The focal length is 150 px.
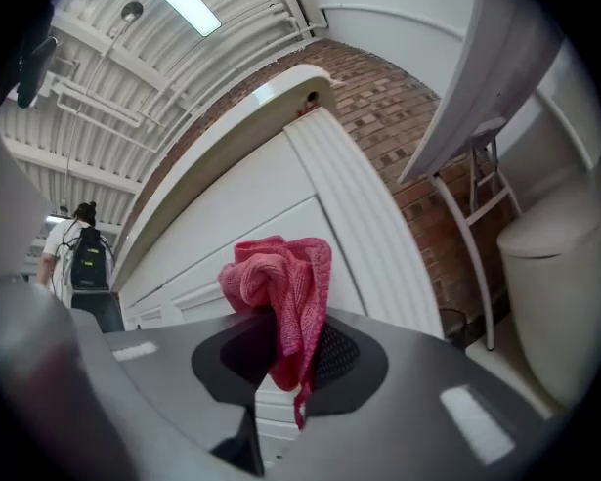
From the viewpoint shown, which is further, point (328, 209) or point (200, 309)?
point (200, 309)

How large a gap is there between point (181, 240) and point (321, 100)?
10.51 inches

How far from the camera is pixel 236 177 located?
158 millimetres

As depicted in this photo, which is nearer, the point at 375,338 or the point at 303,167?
the point at 375,338

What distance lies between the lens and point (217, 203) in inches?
6.51

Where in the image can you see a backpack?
[82, 256]

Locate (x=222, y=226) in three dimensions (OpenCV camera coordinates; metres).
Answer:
(-0.091, -0.016, 0.159)

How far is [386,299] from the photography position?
3.87 inches

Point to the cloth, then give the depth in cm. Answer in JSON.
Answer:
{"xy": [279, 300], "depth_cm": 9.3}

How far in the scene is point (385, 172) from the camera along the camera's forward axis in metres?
0.524

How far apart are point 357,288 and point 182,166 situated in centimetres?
24.3

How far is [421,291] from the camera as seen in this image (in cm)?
8.9

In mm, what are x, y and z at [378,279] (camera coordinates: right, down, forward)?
(58, 29, 101)

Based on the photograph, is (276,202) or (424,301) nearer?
(424,301)

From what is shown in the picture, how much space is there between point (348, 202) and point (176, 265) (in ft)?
0.849

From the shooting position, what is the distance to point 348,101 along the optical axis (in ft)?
1.930

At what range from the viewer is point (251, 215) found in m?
0.145

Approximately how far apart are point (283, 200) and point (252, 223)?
4.0cm

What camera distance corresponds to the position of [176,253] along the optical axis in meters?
0.194
